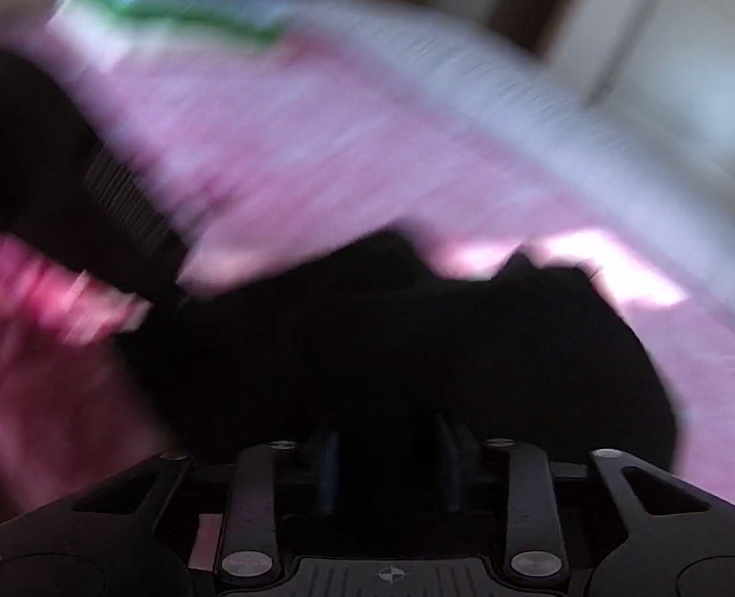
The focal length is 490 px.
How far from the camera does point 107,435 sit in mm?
206

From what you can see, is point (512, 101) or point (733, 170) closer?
point (512, 101)

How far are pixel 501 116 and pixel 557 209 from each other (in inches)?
8.30

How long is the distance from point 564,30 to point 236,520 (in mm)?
2274

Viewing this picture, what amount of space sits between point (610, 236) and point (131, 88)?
0.757 meters

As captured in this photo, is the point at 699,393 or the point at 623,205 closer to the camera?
the point at 699,393

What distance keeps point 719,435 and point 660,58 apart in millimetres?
1927

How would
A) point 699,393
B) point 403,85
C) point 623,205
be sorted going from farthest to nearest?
point 403,85 → point 623,205 → point 699,393

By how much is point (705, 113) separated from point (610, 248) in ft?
5.048

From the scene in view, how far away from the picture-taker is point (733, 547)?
0.048 metres

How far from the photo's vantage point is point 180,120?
19.34 inches

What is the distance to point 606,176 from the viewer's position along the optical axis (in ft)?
2.468

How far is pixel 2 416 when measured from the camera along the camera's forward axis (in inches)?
7.39

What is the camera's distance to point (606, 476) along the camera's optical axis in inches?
2.96

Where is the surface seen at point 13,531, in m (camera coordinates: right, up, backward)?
(-0.055, -0.035, -0.054)

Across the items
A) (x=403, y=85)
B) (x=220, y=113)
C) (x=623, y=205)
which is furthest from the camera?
(x=403, y=85)

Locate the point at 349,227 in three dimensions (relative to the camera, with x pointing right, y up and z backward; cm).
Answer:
(-1.7, 6.5, -44.5)

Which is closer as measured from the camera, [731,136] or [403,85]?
[403,85]

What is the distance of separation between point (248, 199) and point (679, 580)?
0.412 meters

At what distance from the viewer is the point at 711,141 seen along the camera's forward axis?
162.3 centimetres

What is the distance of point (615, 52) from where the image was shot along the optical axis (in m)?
1.711

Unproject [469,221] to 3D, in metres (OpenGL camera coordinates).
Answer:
(0.122, 0.093, -0.573)

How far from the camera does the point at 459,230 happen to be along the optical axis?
543 mm
